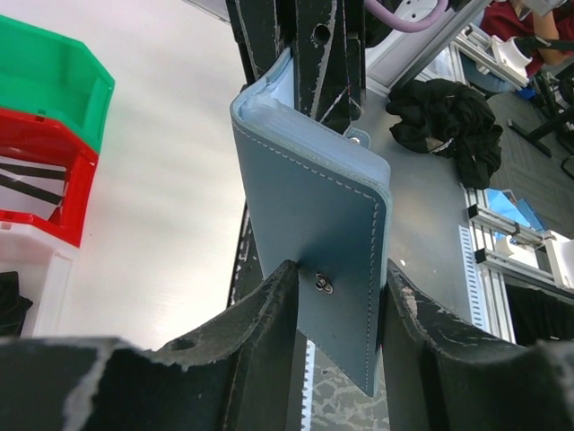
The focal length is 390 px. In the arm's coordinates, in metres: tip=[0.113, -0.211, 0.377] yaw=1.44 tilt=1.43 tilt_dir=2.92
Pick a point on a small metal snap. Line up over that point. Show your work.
Small metal snap: at (323, 285)
Going straight down, the gripper lands at: (169, 380)
Error right in the image ≈ -0.005 m (as if seen from straight overhead; perspective puts the point's pixel right of the landing spot)
Error up in the image ≈ -0.009 m (as if seen from straight overhead; perspective puts the point's pixel above the landing spot)
Image right, in the arm's axes = (cos(yaw), sin(yaw)) = (cos(1.44), sin(1.44)) = (0.130, 0.991)
Image up, in the arm's axes = (-sin(yaw), cos(yaw)) = (-0.991, 0.130)
Move = error right · image right + error up · image up = -0.005 · (0.130, 0.991) + (-0.009) · (-0.991, 0.130) = (0.008, -0.006) m
Goal = tip + move = (0.113, -0.211) + (0.008, -0.006) = (0.121, -0.217) m
Length of the move = √(0.008² + (-0.006)²) = 0.010 m
Lined up before the move (within 0.02 m)? 0.010 < 0.02, so yes
